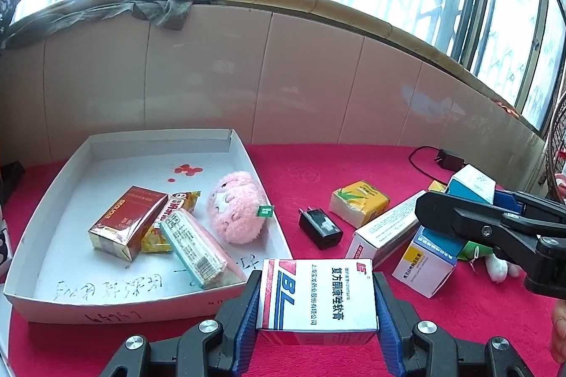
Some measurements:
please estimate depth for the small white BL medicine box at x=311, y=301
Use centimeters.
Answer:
I'd estimate 10.0 cm.
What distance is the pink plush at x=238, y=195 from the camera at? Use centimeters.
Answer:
It's 22.5 cm away.
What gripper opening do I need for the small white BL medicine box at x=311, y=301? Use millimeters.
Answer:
Just about 47 mm.
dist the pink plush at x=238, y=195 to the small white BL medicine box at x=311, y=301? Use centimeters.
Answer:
roughly 15.2 cm
